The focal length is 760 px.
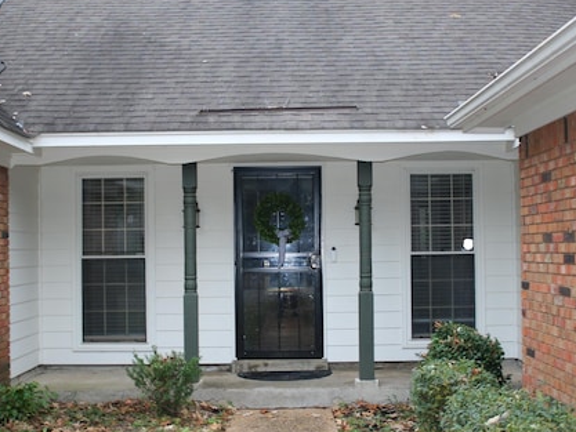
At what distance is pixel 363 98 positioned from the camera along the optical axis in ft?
26.1

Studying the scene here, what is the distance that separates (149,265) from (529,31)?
18.1 feet

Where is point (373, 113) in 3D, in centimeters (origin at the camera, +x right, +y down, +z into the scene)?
(86, -102, 759)

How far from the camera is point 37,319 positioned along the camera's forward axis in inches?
348

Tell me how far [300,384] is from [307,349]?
41.4 inches

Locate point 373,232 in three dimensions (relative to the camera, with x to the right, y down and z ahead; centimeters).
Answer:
(100, 19, 889)

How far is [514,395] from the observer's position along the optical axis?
435 centimetres

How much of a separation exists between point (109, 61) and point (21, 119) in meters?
1.62

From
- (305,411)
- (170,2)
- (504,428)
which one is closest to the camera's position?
(504,428)

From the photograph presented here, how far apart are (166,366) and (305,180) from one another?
302 cm

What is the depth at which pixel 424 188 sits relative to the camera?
898 cm

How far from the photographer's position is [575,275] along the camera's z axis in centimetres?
480

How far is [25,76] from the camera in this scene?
874cm

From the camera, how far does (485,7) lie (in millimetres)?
10335

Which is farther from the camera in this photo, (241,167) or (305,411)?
(241,167)

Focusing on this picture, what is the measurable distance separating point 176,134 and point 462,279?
3.84 metres

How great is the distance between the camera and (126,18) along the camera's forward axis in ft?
33.1

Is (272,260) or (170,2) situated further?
(170,2)

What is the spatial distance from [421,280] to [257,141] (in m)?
2.86

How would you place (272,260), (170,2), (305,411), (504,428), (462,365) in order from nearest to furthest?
1. (504,428)
2. (462,365)
3. (305,411)
4. (272,260)
5. (170,2)

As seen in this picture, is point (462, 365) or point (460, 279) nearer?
point (462, 365)

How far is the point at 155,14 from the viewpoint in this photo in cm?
1017

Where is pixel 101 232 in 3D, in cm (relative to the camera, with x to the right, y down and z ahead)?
(-219, 20, 891)
